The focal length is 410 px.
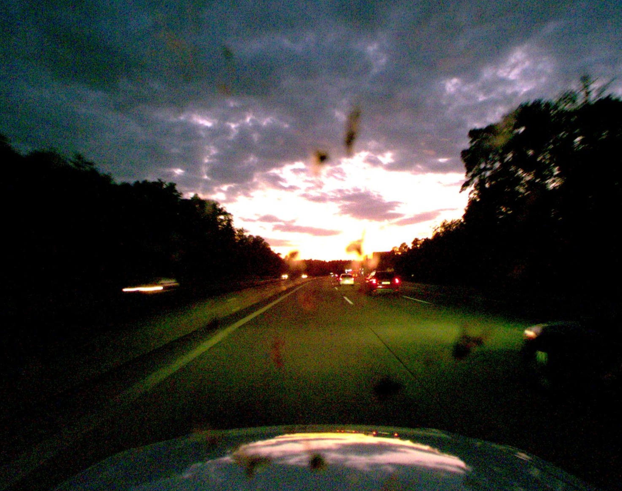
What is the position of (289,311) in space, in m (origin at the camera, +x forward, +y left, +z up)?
(16.93, 0.88, -2.72)

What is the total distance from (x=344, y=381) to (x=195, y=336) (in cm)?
558

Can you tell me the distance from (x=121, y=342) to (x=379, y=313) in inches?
404

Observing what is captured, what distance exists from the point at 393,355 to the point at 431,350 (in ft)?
3.19

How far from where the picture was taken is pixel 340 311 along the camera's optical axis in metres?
16.6

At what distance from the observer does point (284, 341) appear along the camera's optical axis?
941 cm

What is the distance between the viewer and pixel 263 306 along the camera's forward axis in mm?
20261

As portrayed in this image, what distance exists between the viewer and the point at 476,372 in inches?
242

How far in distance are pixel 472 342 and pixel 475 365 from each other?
249 centimetres

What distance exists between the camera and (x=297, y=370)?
21.0 feet

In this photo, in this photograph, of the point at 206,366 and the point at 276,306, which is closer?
the point at 206,366

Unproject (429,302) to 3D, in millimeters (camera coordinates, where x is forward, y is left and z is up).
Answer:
(20795, -6097, -2886)

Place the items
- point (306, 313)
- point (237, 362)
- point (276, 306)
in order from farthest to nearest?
point (276, 306), point (306, 313), point (237, 362)

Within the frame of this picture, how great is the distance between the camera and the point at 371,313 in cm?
1539

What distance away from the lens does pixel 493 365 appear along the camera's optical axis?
21.5ft

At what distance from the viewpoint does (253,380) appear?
5823 mm

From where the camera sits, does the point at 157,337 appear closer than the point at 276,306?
Yes

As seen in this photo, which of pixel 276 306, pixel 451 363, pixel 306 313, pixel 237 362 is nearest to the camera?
pixel 451 363

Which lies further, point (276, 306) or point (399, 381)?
point (276, 306)

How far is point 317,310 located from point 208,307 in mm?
5525

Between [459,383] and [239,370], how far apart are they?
3293 millimetres

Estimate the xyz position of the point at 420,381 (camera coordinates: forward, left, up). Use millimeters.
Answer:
(5698, -1565, -1914)

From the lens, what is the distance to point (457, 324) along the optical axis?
39.0 ft
